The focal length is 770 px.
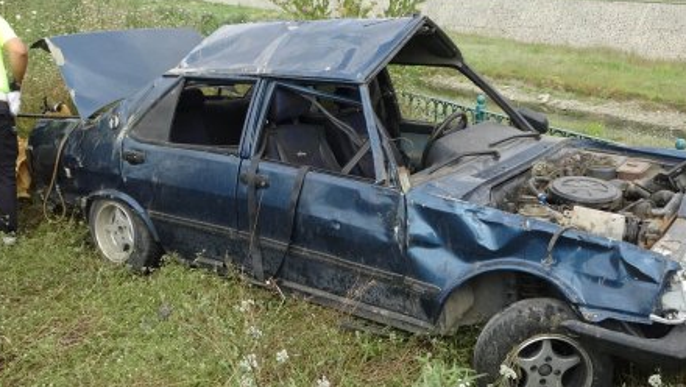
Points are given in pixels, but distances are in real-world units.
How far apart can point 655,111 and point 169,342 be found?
1974 cm

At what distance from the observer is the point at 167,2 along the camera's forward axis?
2159cm

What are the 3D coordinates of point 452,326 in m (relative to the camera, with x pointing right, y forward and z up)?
(0.58, 4.08, -0.70)

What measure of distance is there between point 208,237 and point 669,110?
19.2 m

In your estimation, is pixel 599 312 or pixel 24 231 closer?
pixel 599 312

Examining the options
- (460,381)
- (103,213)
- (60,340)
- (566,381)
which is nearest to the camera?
(460,381)

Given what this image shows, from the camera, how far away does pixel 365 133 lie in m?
4.86

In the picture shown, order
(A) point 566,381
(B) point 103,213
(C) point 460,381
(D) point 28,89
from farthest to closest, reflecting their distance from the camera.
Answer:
(D) point 28,89, (B) point 103,213, (A) point 566,381, (C) point 460,381

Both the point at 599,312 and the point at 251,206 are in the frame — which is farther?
the point at 251,206

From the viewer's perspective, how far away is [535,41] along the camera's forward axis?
3423cm

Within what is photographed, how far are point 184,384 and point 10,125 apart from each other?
2.83 meters

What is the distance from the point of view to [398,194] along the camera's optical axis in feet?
13.3

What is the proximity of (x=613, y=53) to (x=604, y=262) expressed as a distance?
28.6 meters

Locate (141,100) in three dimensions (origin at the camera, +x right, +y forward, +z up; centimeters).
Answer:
(-139, 529, 64)

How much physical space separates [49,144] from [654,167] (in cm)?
432

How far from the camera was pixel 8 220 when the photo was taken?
18.7 feet

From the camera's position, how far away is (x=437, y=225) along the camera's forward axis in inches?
154

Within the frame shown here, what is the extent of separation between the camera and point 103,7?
15.0m

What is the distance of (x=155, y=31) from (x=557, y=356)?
4.45 m

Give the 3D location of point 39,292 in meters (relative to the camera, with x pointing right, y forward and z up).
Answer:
(-1.94, 4.97, -0.63)

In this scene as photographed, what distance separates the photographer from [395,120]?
5.80 m

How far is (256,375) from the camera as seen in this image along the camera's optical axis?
3.10m

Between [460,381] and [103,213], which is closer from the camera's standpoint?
[460,381]
